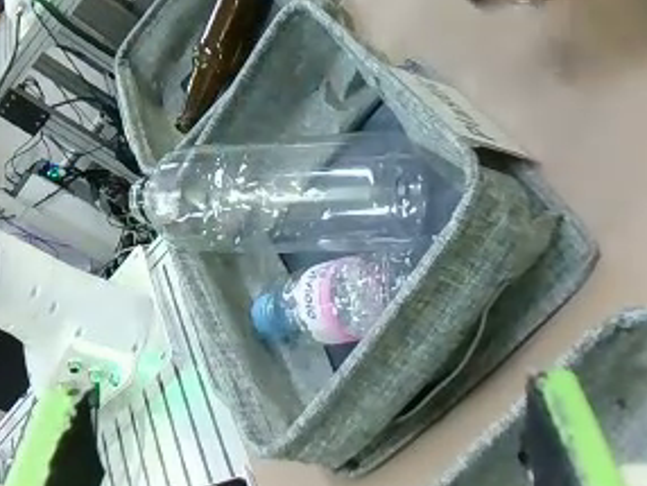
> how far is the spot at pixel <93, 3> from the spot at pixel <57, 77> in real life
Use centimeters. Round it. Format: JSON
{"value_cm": 26}
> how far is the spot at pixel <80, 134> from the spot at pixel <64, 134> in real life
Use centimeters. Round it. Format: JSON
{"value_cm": 6}
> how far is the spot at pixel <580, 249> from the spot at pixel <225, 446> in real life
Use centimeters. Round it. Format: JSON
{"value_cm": 50}
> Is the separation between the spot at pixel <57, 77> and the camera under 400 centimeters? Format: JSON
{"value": true}
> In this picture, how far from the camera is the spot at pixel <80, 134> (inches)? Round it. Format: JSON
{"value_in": 94}
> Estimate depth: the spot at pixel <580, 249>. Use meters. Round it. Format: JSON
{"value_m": 0.46}
